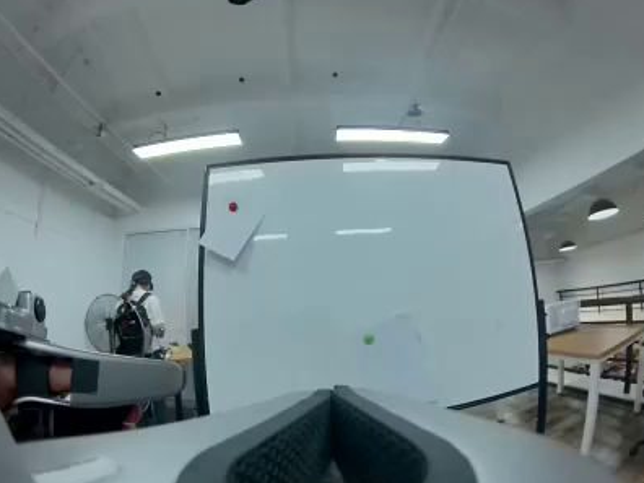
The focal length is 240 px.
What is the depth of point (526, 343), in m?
0.70
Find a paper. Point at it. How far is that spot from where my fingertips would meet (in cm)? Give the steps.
Where the fingertips would meet: at (315, 378), depth ≈ 10.7 cm
Paper: at (226, 233), depth ≈ 72.9 cm
Forward = object depth - fingertip depth = 72.9 - 10.7 = 62.2 cm
Right of the fingertips ≈ -31.4 cm
Down from the fingertips ≈ -14.4 cm
Straight-line distance = √(forward² + right² + down²) = √(62.2² + (-31.4)² + (-14.4)²) = 71.1 cm
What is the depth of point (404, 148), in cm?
348.8
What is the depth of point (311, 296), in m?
0.71
